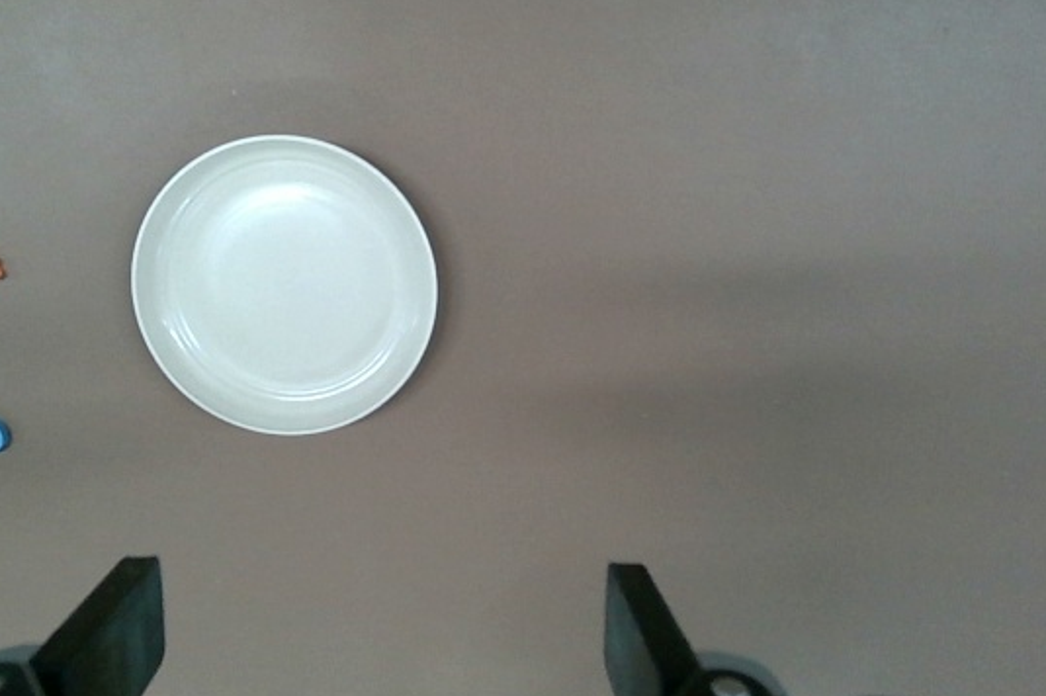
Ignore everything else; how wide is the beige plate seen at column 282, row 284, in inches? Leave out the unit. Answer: 7.8
